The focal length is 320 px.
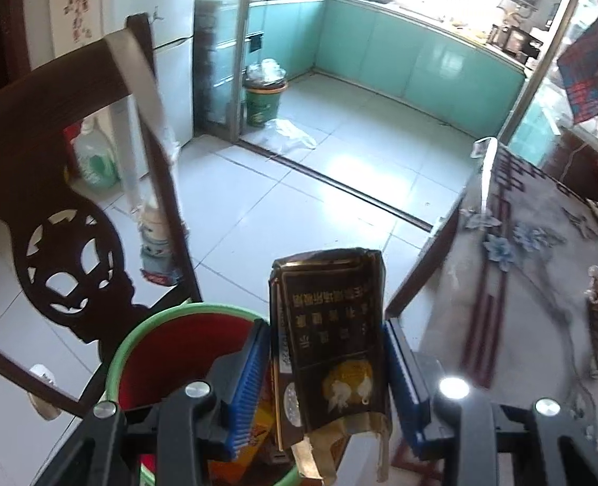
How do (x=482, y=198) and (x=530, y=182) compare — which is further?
(x=530, y=182)

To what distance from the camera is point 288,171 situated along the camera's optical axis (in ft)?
5.298

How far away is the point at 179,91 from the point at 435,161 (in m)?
1.580

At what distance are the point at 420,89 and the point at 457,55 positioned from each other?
446 mm

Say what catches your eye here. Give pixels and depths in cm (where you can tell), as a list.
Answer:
- red bin (161,363): 38.0 cm
- dark cigarette pack (330,342): 10.8 cm
- carved dark wooden chair (40,252)

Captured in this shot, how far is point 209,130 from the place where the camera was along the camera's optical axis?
174.9 cm

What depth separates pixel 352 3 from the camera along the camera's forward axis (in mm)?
2035

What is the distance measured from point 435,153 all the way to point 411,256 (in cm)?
100.4

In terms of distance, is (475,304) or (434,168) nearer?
(475,304)

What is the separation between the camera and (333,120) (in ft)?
6.720

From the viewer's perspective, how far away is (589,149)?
804 mm

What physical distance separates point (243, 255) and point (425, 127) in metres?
1.788

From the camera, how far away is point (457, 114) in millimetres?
2262

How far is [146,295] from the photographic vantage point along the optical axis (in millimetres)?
1078

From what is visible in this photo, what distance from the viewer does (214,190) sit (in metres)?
1.464

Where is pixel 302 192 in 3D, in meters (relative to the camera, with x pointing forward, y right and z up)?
(1.525, 0.015, 0.237)

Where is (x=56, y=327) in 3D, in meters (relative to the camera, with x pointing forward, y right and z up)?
(0.920, -0.905, -0.304)

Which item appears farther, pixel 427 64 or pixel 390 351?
pixel 427 64
